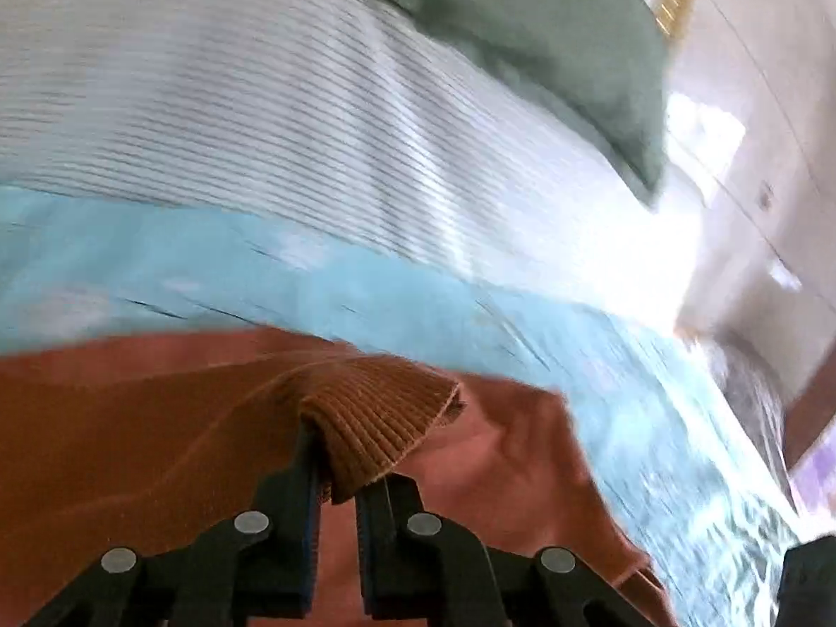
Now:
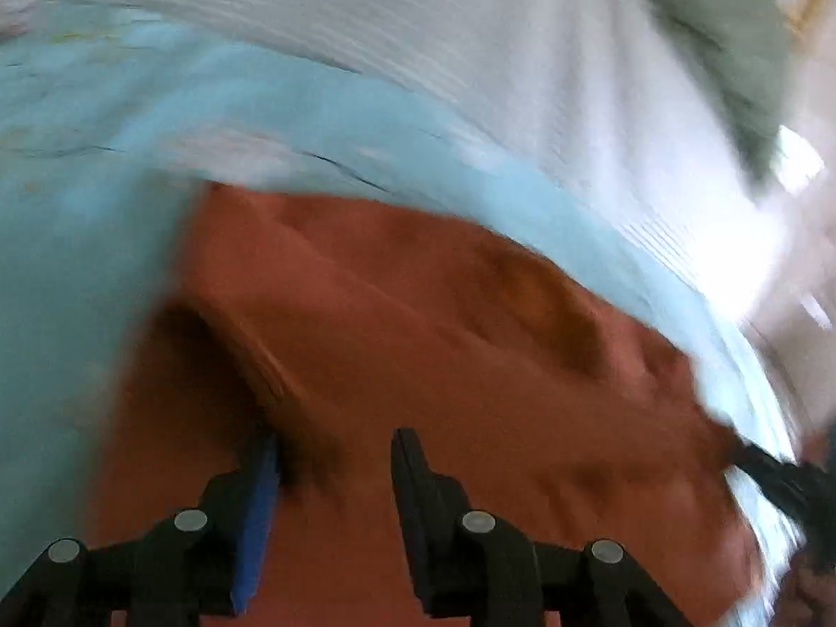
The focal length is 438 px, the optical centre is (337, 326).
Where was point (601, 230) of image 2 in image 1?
[454, 290]
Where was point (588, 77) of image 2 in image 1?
[406, 147]
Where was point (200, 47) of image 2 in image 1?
[52, 215]
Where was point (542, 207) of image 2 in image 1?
[373, 287]
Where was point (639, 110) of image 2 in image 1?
[475, 160]
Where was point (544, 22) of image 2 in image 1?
[345, 110]
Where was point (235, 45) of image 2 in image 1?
[81, 206]
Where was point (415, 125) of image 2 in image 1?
[232, 245]
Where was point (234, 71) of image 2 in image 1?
[75, 234]
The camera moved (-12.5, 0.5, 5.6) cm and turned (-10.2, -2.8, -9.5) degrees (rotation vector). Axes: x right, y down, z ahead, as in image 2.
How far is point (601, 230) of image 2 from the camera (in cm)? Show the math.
In image 1: (454, 290)
Lens distortion: too large to triangulate
Depth by eye ≈ 41.9 cm
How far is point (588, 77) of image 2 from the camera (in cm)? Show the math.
In image 1: (406, 147)
Lens distortion: too large to triangulate
Depth by eye ≈ 33.9 cm
